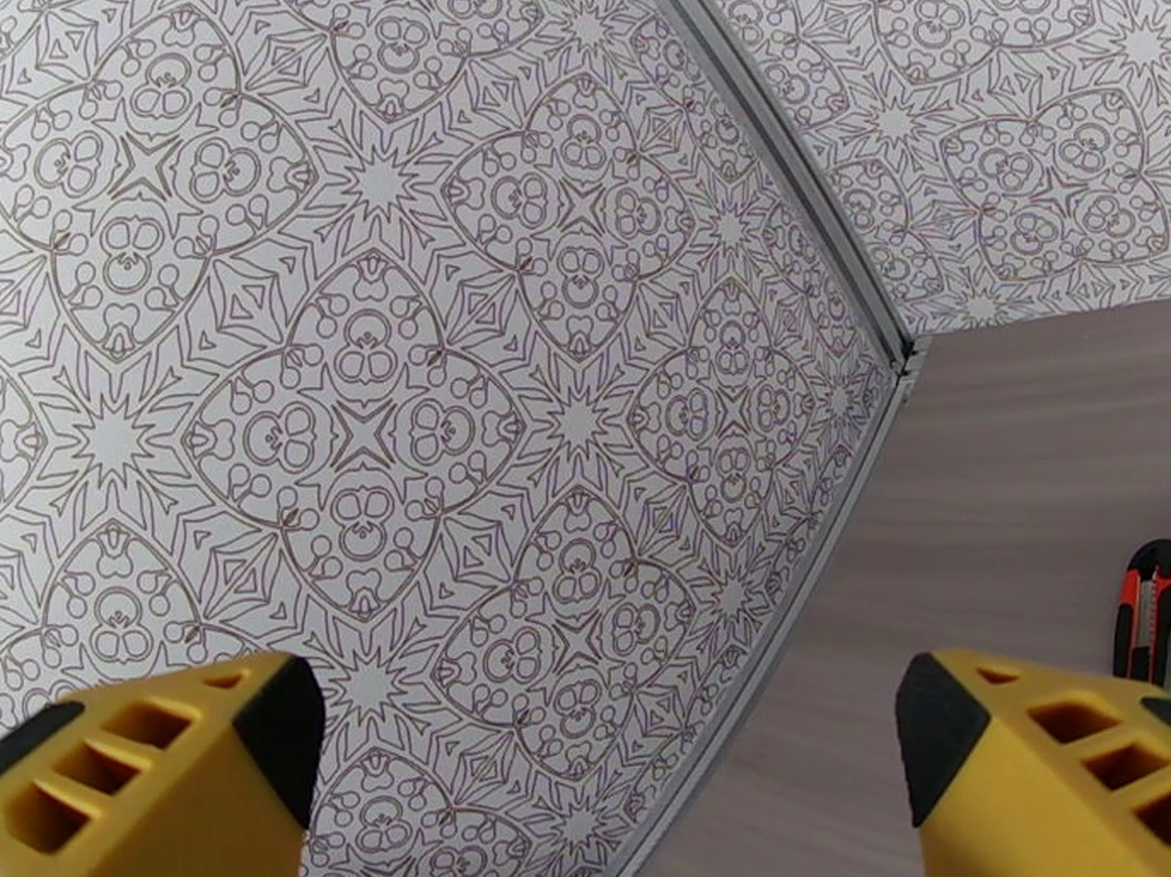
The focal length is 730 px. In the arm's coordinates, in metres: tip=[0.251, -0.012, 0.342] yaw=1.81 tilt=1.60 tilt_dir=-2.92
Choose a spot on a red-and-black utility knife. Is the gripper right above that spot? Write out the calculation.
Red-and-black utility knife: pixel (1147, 606)
Where the gripper would land: below the picture
Error right in the picture ≈ 0.169 m
Error up in the picture ≈ 0.143 m
Picture right, in the arm's axes = (cos(yaw), sin(yaw)) = (cos(1.81), sin(1.81)) = (-0.237, 0.972)
Picture up, in the arm's axes = (-sin(yaw), cos(yaw)) = (-0.972, -0.237)
Move = error right × picture right + error up × picture up = 0.169 × (-0.237, 0.972) + 0.143 × (-0.972, -0.237) = (-0.179, 0.130) m
New position = tip + move = (0.251, -0.012) + (-0.179, 0.130) = (0.072, 0.118) m
Distance to move = √((-0.179)² + 0.130²) = 0.221 m
Lined up (within 0.02 m)? 0.221 ≥ 0.02, so no
